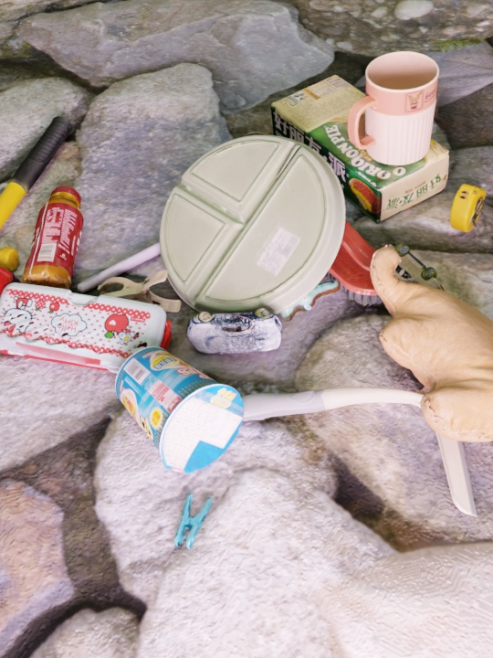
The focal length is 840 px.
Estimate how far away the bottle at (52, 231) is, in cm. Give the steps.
Edges: (67, 186), (45, 285)
Real span ≈ 12.6 cm
Apparent span = √((67 - 45)² + (285 - 186)²) = 101 px
Depth = focal length · real span / apparent span = 840 · 12.6 / 101 = 104.8 cm
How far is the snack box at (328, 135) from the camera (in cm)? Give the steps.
Edges: (282, 98), (431, 197)
Real span ≈ 23.4 cm
Apparent span = √((431 - 282)² + (197 - 98)²) = 179 px
Depth = focal length · real span / apparent span = 840 · 23.4 / 179 = 109.8 cm
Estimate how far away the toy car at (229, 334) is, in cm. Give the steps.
Edges: (187, 334), (282, 328)
Real span ≈ 10.3 cm
Apparent span = √((282 - 187)² + (334 - 328)²) = 95 px
Depth = focal length · real span / apparent span = 840 · 10.3 / 95 = 91.1 cm
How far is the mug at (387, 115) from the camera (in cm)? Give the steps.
Edges: (393, 51), (393, 165)
Real span ≈ 13.4 cm
Apparent span = 165 - 51 = 114 px
Depth = focal length · real span / apparent span = 840 · 13.4 / 114 = 98.7 cm
